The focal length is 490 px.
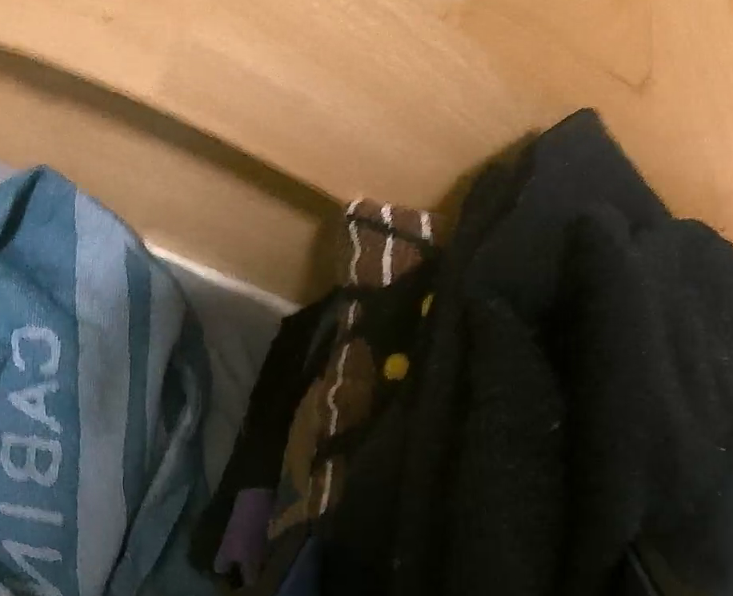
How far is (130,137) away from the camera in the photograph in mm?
206

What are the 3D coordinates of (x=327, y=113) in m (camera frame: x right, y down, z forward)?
(-0.016, -0.068, 0.172)

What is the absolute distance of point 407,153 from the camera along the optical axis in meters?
0.186

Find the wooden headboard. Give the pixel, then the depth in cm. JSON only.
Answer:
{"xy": [473, 22], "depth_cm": 13.3}

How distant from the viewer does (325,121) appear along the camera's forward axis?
0.176m

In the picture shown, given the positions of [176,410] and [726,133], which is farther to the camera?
[176,410]

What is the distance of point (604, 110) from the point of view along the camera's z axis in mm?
151

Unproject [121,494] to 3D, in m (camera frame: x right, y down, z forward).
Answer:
(-0.121, 0.083, 0.201)

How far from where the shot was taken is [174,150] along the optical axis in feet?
0.702

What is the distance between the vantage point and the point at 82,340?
0.679 ft

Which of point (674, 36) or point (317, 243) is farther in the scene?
point (317, 243)

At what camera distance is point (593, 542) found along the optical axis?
3.38 inches

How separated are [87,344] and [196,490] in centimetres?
9.2

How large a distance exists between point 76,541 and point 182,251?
0.534ft

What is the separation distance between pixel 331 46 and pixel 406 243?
0.085 meters

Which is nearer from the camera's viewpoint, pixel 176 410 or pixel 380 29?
pixel 380 29

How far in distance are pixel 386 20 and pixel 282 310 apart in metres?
0.201

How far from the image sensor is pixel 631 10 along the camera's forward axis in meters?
0.115
